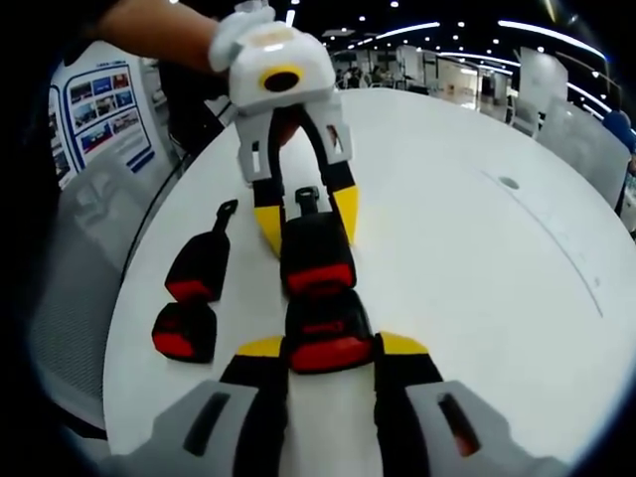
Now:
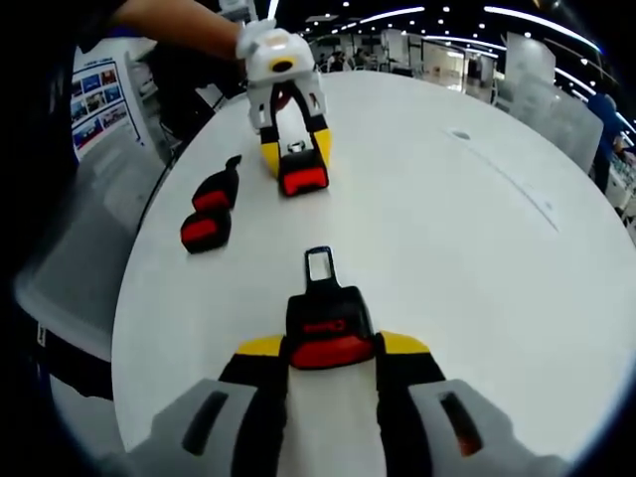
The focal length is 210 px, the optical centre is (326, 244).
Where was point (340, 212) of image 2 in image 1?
hidden
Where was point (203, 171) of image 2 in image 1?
[192, 216]
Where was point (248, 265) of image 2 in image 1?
hidden
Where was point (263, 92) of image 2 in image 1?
[258, 123]
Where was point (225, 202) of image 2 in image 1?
[205, 292]
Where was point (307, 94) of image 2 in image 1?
[323, 127]
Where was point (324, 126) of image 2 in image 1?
[349, 182]
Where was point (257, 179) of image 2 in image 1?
[254, 250]
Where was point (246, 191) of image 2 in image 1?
[238, 269]
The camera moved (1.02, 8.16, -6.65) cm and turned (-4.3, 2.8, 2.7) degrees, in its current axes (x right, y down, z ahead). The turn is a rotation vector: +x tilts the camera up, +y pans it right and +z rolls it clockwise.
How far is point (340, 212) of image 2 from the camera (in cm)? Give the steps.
Same point in image 1: hidden, so can't triangulate
Depth by eye ≈ 20.1 cm
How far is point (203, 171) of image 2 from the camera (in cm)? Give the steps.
Same point in image 1: (192, 216)
Lens distortion: too large to triangulate
Depth by eye ≈ 31.9 cm
